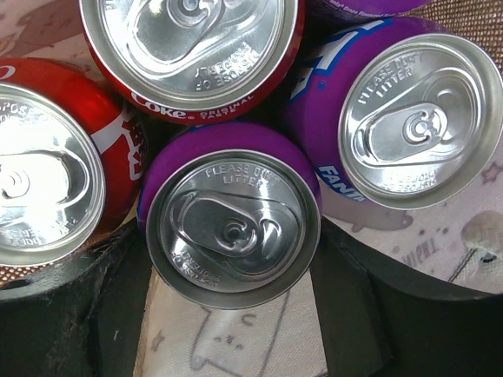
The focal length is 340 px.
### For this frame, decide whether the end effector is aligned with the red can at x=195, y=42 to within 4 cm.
No.

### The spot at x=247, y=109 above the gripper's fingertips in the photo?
Yes.

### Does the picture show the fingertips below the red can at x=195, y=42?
Yes.

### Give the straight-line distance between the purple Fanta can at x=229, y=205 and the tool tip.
It's 4.8 cm.

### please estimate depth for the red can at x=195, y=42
Depth: 8.8 cm.

